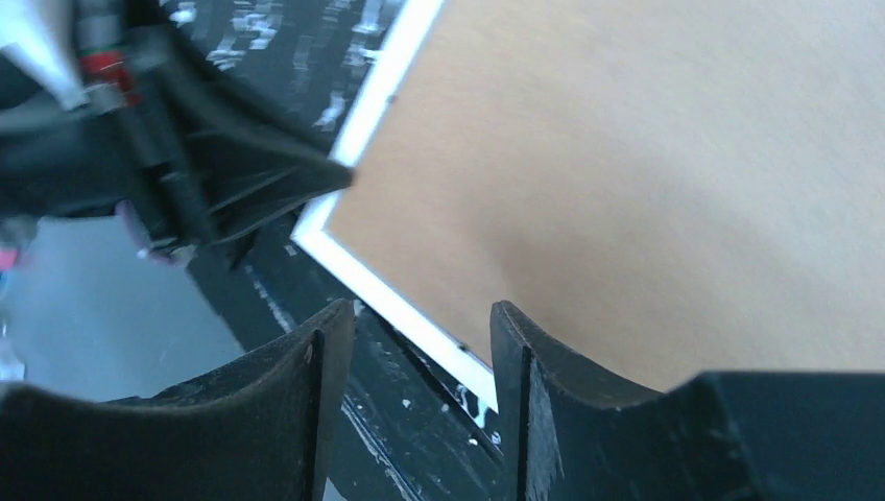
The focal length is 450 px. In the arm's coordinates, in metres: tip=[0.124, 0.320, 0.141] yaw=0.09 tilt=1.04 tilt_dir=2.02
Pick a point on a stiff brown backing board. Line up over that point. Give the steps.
Stiff brown backing board: at (622, 177)
Where the gripper would land: (532, 299)
Offset right in the picture ≈ 0.048 m
Offset up in the picture ≈ 0.058 m
Picture right, in the arm's axes = (cos(yaw), sin(yaw)) = (cos(0.09), sin(0.09)) = (0.996, 0.090)
Picture up, in the arm's axes = (-sin(yaw), cos(yaw)) = (-0.090, 0.996)
Move = offset right * picture right + offset up * picture up = 0.048 * (0.996, 0.090) + 0.058 * (-0.090, 0.996) = (0.043, 0.062) m
New position = tip + move = (0.124, 0.320) + (0.043, 0.062) = (0.167, 0.382) m
Length of the move = sqrt(0.043^2 + 0.062^2) = 0.075 m
Lined up already (within 0.02 m)? 0.075 >= 0.02, so no
